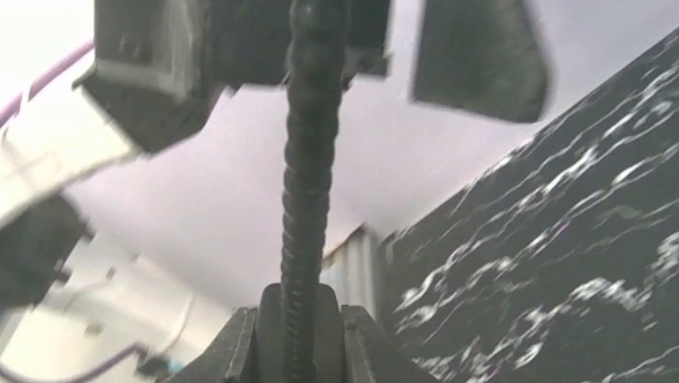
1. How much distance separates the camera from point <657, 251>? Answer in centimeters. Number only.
47.6
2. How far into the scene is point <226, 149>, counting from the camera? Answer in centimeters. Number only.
77.3
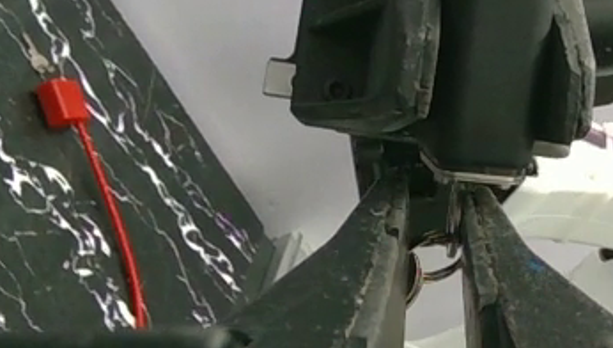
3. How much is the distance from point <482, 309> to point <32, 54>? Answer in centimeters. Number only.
58.3
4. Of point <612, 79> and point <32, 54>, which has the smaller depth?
point <612, 79>
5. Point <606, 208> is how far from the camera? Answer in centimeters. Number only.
36.4
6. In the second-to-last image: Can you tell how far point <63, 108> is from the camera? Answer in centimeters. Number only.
33.1
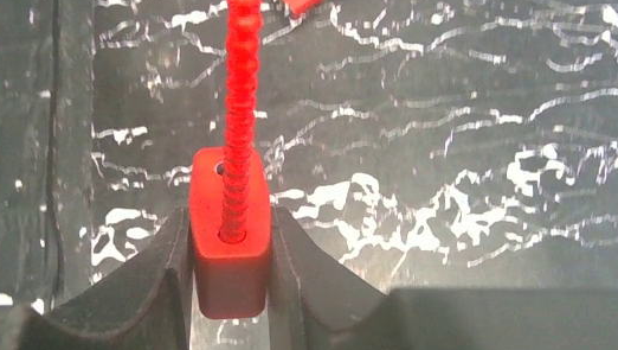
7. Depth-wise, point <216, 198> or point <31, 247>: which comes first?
point <216, 198>
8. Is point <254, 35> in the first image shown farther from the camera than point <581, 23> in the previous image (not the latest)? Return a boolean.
True
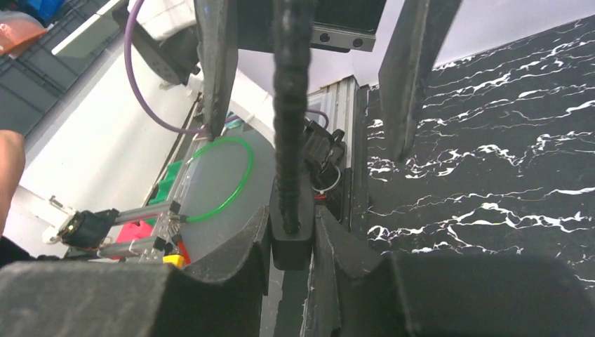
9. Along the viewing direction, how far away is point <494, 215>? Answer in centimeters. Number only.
42.7
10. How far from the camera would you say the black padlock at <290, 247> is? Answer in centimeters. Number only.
11.8
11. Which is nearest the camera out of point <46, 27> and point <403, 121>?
point <403, 121>
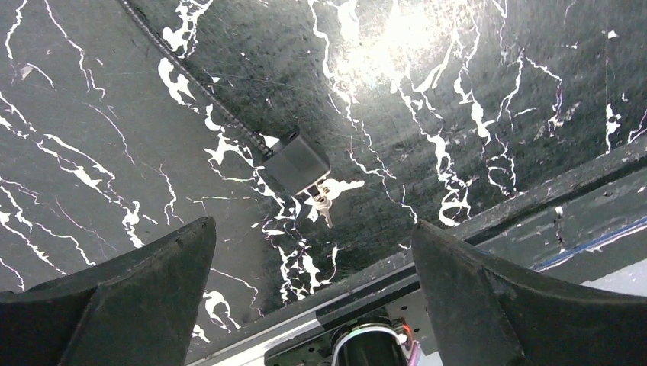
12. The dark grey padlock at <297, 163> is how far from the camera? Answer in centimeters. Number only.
21.1
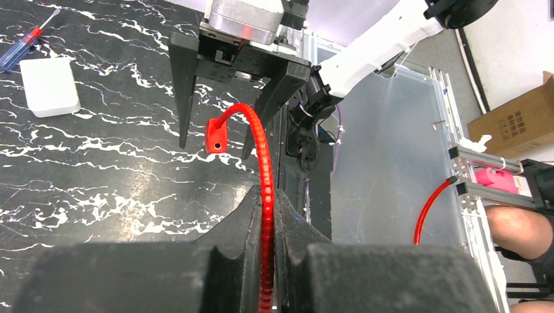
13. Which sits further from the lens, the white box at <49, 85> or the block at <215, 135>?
white box
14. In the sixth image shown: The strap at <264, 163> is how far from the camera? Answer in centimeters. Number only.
12.5
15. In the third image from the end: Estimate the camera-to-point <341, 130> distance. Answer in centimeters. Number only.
62.9
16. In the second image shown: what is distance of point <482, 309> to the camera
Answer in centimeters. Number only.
8.7
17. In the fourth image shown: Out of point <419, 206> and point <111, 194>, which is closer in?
point <419, 206>
